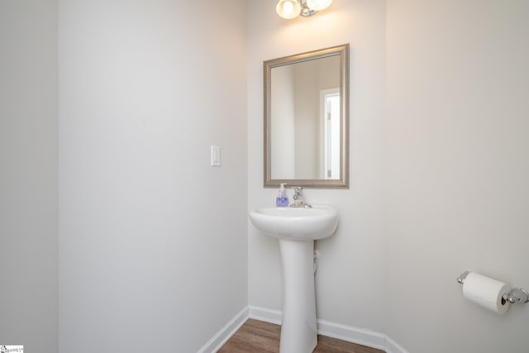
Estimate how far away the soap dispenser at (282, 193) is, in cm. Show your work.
Opposite edges: (282, 183), (282, 207)
Physical size ≈ 15.6 cm
Size in pixels = 207 - 183 = 24 px
Focal length ≈ 240 px
Distance from the camera = focal length · physical size / size in pixels = 240 · 15.6 / 24 = 156.0 cm
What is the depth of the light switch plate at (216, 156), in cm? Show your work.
Opposite edges: (215, 145), (215, 166)
Physical size ≈ 12.1 cm
Size in pixels = 166 - 145 = 21 px
Distance from the camera = focal length · physical size / size in pixels = 240 · 12.1 / 21 = 138.3 cm
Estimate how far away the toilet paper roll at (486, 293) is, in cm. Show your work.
Opposite edges: (462, 285), (510, 304)
Physical size ≈ 16.7 cm
Size in pixels = √((510 - 462)² + (304 - 285)²) = 52 px
Distance from the camera = focal length · physical size / size in pixels = 240 · 16.7 / 52 = 77.1 cm
